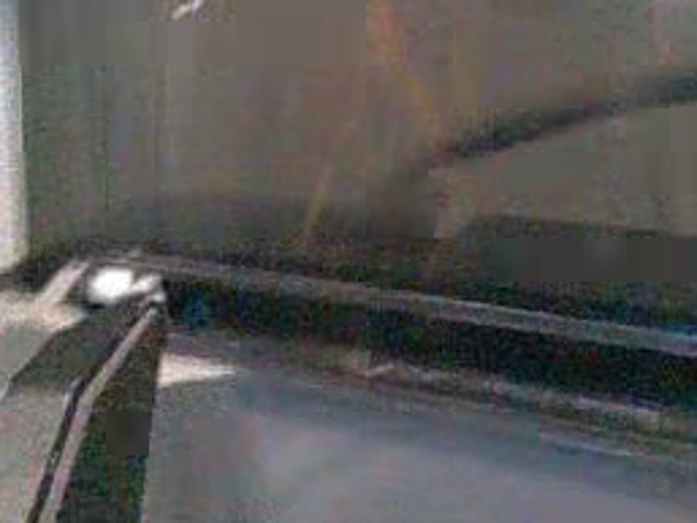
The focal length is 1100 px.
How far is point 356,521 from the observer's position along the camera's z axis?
1.263ft

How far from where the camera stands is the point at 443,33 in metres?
0.35

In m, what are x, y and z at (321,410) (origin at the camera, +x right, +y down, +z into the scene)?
(-0.009, 0.050, 0.379)

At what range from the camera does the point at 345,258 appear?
1.284 feet

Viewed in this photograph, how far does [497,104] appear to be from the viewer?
34.4 centimetres

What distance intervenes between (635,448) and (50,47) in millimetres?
272

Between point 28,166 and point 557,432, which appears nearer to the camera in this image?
point 557,432

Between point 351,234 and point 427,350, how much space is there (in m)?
0.05

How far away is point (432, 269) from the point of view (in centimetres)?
37.6

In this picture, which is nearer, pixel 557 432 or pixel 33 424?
pixel 33 424

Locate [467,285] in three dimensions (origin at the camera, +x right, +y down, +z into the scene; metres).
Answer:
(0.040, 0.008, 0.368)

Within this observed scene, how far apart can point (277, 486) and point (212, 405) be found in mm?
37

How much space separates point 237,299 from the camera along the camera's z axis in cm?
40.4

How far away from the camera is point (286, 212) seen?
40.0cm

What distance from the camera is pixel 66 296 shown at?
1.398 feet

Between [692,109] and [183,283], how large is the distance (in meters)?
0.20

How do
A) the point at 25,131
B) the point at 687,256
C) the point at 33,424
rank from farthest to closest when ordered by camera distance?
the point at 25,131 > the point at 687,256 > the point at 33,424

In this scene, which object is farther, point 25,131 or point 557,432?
point 25,131

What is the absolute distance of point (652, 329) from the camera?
0.33m

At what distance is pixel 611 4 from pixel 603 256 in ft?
0.25

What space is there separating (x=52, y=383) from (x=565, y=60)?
263mm

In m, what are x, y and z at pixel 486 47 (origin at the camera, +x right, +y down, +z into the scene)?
(0.043, -0.067, 0.341)

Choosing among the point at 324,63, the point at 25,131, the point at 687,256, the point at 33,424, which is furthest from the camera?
the point at 25,131
